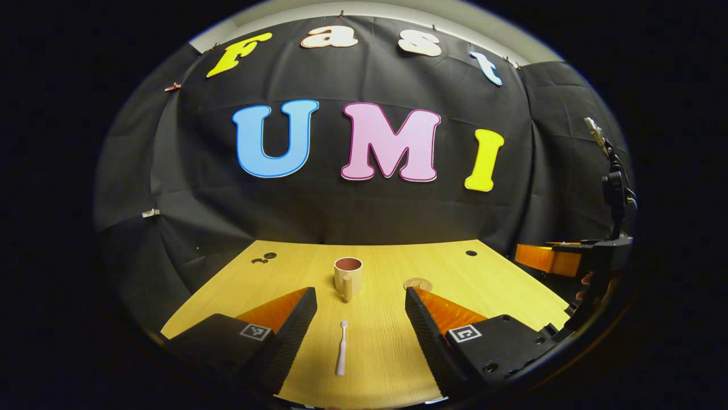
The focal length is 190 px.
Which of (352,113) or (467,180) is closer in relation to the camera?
(352,113)

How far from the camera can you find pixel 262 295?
0.404m

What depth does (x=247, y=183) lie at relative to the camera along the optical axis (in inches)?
22.71

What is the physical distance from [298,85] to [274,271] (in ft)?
2.384

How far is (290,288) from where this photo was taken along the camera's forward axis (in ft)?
1.498

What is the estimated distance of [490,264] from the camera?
56.3cm

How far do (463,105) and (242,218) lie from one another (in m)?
1.033

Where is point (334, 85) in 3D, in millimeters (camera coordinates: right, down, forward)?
(-97, -475, 476)

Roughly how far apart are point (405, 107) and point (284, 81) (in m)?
0.444

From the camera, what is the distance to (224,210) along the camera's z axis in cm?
59.5

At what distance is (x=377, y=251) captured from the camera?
70.8 centimetres

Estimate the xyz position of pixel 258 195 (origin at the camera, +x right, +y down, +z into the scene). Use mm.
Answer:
(-396, -58, 605)

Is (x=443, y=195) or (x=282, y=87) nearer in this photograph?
(x=282, y=87)

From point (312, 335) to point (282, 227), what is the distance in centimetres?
49.7

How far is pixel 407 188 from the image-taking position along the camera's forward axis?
649 mm

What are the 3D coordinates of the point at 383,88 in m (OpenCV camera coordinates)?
(0.070, -0.470, 0.495)

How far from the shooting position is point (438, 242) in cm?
77.7

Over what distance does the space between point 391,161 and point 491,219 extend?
60.3 cm

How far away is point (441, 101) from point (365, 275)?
0.750 m

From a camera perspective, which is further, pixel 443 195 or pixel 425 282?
pixel 443 195

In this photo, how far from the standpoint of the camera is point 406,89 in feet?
1.636
